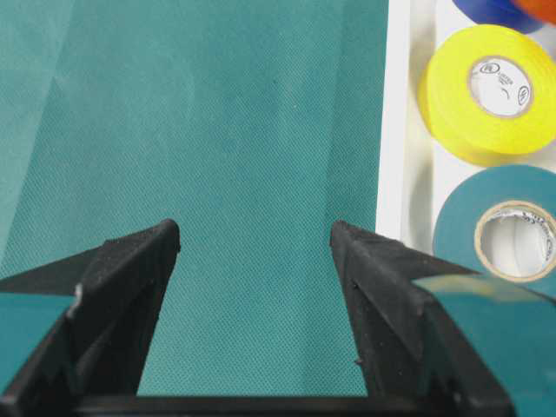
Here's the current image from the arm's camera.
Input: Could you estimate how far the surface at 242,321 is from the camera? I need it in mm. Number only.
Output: 252
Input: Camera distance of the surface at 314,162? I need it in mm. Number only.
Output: 281
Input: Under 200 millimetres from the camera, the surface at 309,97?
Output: no
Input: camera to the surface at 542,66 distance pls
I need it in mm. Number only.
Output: 293
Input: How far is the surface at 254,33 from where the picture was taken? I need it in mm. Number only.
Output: 298
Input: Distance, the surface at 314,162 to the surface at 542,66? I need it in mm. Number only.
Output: 130
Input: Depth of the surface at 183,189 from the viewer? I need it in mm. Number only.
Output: 266
